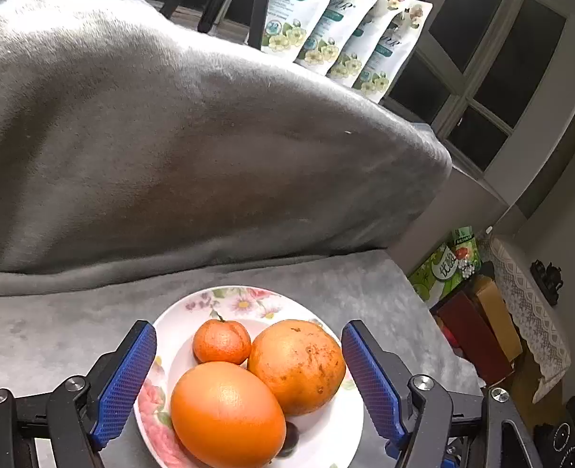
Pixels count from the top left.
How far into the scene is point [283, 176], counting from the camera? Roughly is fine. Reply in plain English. Estimated at 0.24 metres.
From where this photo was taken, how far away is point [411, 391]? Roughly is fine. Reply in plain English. The camera is 0.07 metres from point [411, 391].
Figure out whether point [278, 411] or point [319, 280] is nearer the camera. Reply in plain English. The closer one is point [278, 411].
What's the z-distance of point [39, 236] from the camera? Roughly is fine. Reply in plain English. It's 0.15 metres away.
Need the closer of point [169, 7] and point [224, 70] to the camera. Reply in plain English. I'd say point [224, 70].
